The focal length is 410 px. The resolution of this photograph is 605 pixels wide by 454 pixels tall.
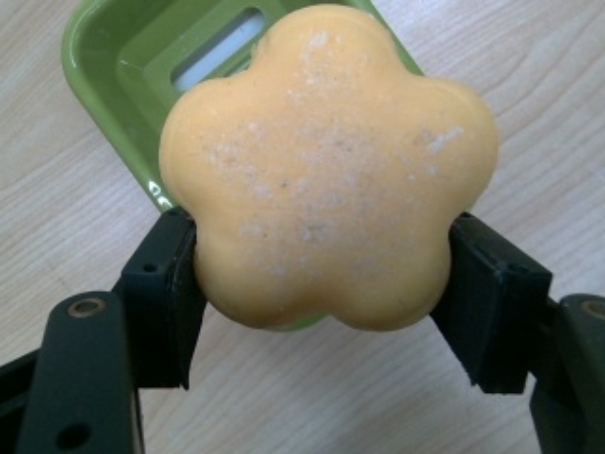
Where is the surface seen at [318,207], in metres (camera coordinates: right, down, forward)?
(0.003, -0.004, 0.076)

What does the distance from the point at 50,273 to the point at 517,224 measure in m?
0.194

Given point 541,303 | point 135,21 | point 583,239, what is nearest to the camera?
point 541,303

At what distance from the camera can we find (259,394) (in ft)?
0.572

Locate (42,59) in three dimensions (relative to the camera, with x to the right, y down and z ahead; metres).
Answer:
(-0.108, -0.070, 0.163)

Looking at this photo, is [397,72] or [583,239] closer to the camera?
[397,72]

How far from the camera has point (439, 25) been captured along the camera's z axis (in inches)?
6.03

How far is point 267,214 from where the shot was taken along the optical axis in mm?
76

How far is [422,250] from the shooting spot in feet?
0.265

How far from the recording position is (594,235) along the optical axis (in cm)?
16.0

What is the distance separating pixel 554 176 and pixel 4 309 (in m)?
0.236

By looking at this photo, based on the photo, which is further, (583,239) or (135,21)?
(583,239)

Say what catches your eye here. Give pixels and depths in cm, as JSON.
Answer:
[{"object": "orange flower-shaped soap", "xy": [328, 171], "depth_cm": 7.5}, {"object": "green soap dish", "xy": [120, 65], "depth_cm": 14.1}]

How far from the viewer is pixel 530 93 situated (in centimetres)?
15.5

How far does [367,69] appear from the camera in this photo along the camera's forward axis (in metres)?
0.075

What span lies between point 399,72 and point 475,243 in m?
0.036

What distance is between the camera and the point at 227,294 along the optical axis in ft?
0.261

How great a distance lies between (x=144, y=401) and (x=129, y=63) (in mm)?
142
